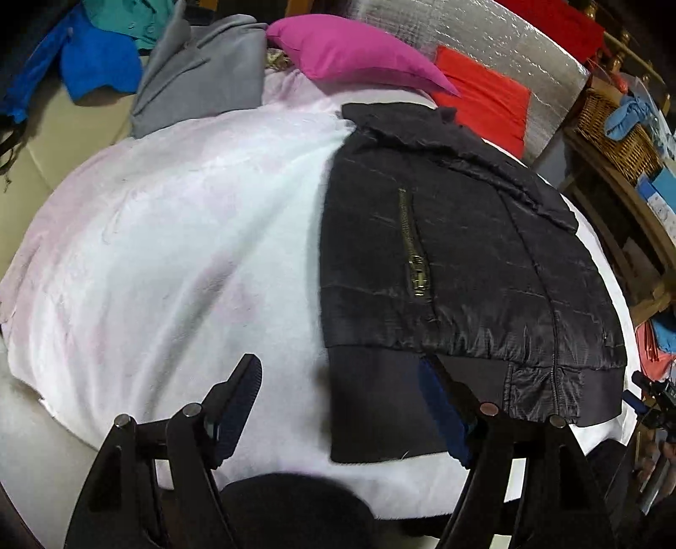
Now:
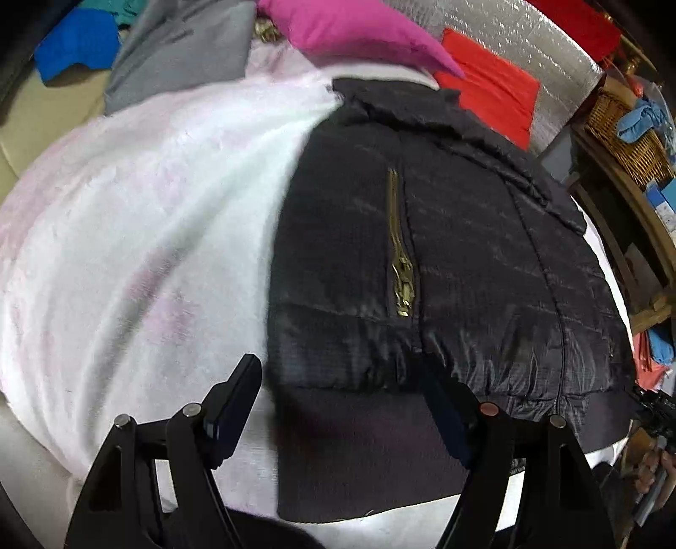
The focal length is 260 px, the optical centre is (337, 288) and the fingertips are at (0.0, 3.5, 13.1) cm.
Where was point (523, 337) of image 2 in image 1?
[516, 313]
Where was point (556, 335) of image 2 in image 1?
[546, 314]
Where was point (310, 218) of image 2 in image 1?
[343, 227]
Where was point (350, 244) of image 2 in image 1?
[373, 243]
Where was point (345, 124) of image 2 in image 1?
[360, 150]
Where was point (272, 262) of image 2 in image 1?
[319, 258]
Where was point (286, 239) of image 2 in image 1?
[327, 242]
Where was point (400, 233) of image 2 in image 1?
[411, 236]
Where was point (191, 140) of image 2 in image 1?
[231, 164]
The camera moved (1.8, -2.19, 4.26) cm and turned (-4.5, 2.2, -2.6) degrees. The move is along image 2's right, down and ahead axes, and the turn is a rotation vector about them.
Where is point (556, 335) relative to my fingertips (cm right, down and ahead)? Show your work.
Same point in image 1: (546, 314)
Lens distortion: too large to triangulate
Depth ≈ 16.2 cm
Right of the camera ≈ 18.8 cm
Down from the camera ≈ 4.1 cm
Offset = (right, down, depth) - fingertips = (18.8, 4.1, 16.2) - (0.0, 3.5, 13.1) = (18.8, 0.6, 3.1) cm
Between the fingers? no
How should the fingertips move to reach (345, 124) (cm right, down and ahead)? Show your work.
Same point in image 1: (360, 150)
Lens distortion: too large to triangulate
Depth ≈ 22.9 cm
Right of the camera ≈ 0.8 cm
Down from the camera ≈ -16.9 cm
Offset = (right, down, depth) - fingertips = (0.8, -16.9, 22.9) - (0.0, 3.5, 13.1) = (0.8, -20.4, 9.8) cm
Between the fingers? no
